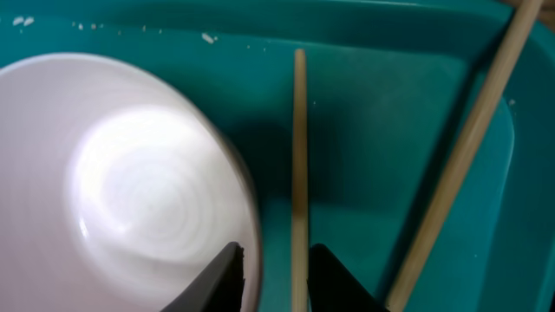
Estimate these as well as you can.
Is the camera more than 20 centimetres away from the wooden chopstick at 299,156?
No

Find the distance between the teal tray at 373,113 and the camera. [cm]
11.8 centimetres

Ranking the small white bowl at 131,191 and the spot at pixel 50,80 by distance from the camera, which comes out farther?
The small white bowl at 131,191

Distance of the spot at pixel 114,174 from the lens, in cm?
12.5 centimetres

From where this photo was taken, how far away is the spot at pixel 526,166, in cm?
10.4 centimetres

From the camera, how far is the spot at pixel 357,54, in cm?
11.7 centimetres

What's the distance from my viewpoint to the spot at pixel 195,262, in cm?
12.5 centimetres

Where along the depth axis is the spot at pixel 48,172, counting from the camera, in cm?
11.8 centimetres

